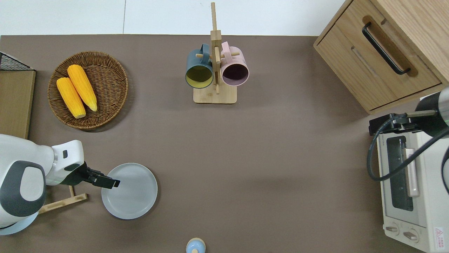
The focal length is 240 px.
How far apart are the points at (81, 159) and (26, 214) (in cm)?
14.9
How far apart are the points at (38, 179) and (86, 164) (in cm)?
15.7
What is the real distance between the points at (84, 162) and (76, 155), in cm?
8.7
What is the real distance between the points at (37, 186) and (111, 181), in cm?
20.8
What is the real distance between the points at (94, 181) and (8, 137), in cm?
21.5
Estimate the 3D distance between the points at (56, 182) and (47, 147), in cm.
8.7
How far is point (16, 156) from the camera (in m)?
0.488
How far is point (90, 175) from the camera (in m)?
0.658
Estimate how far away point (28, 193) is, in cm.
47.0
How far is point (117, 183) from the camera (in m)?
0.727
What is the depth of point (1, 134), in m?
0.490
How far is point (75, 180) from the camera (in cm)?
62.6
